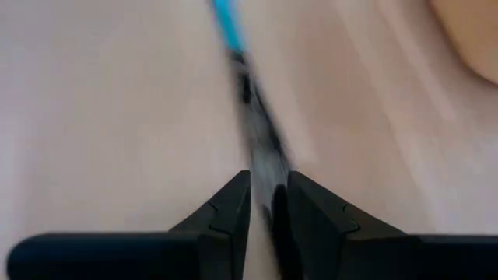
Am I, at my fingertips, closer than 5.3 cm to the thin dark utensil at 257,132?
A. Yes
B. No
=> A
